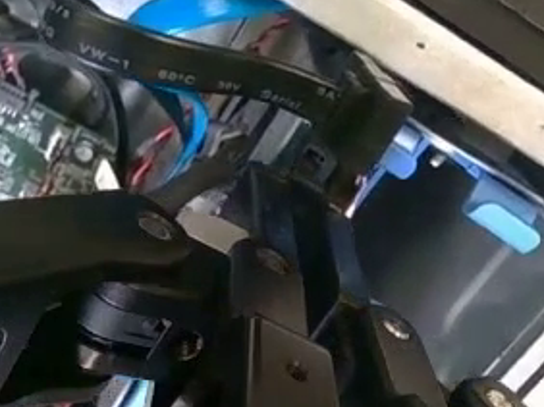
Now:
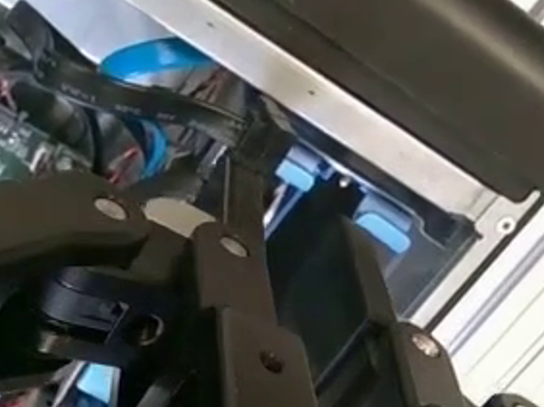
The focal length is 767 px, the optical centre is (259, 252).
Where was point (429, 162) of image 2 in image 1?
out of view
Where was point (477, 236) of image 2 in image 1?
out of view
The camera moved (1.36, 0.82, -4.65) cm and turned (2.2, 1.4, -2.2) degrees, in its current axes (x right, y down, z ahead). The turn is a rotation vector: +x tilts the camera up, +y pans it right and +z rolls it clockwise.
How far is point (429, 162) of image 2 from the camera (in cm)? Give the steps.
In image 1: out of view, so can't triangulate
Estimated depth ≈ 18.6 cm
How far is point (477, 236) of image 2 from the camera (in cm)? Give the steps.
In image 1: out of view, so can't triangulate
Estimated depth ≈ 19.8 cm
